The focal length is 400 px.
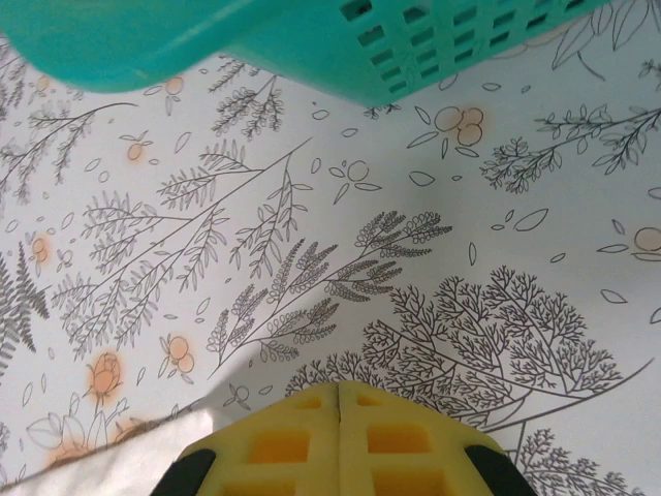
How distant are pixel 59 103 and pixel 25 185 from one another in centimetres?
5.0

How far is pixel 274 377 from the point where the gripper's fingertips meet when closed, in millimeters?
68

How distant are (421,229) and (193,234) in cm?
9.9

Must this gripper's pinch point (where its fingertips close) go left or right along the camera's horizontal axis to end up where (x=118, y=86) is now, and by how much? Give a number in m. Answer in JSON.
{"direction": "left", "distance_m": 0.033}

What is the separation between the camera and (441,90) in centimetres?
14.4

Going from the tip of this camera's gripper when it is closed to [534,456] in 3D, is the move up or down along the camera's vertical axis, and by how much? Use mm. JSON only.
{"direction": "down", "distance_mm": 28}

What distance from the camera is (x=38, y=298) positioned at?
0.209 m

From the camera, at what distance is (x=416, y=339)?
0.138 meters

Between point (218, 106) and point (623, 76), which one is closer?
point (623, 76)

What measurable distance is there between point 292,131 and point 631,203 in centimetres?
12.0

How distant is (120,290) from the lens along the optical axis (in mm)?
189

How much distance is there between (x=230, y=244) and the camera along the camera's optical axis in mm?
169

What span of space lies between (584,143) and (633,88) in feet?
0.069

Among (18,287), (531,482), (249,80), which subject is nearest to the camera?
(531,482)

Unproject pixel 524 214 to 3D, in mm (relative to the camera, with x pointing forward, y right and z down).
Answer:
(130, 62, -11)

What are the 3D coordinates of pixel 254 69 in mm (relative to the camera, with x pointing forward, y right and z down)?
(175, -34, -77)

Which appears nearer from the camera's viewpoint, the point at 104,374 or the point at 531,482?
the point at 531,482

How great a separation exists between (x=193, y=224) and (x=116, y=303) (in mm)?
56

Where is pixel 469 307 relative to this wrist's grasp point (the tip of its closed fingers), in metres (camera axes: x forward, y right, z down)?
(0.039, 0.044, -0.016)

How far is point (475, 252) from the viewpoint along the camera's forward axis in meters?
0.134

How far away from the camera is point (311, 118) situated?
6.37 inches

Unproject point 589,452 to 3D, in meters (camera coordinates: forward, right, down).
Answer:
(0.116, 0.075, 0.060)

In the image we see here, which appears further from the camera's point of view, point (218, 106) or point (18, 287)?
point (18, 287)

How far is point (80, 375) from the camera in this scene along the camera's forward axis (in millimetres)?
192

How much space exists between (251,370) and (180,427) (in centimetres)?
4.3

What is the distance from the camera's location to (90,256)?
0.652ft

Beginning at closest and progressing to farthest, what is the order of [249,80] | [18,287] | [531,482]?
[531,482] → [249,80] → [18,287]
